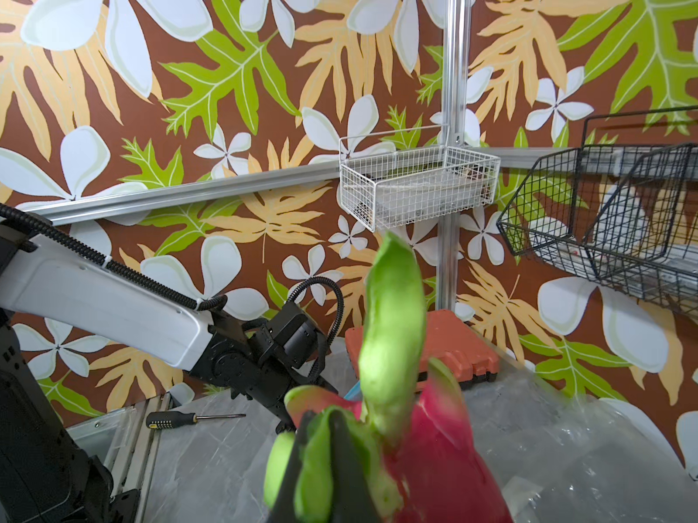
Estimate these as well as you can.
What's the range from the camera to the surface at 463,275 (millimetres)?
794
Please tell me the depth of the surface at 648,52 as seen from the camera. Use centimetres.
39.5
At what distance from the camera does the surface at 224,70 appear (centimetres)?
48.5
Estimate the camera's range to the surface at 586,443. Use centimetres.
49.7
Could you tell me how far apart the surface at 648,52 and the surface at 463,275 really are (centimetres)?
48.6
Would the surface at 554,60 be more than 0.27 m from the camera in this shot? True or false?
true
